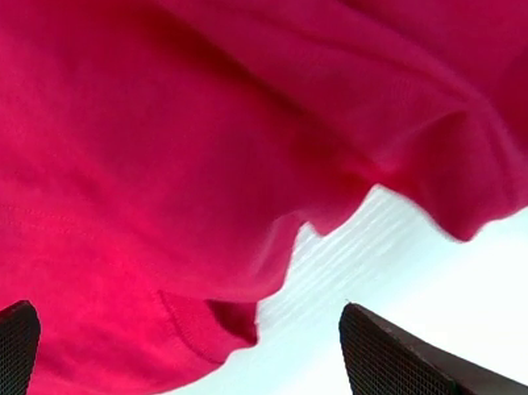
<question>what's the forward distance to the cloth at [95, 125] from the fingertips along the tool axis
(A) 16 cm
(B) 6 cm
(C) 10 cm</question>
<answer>(B) 6 cm</answer>
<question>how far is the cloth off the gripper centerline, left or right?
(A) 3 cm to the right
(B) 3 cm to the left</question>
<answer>(B) 3 cm to the left</answer>
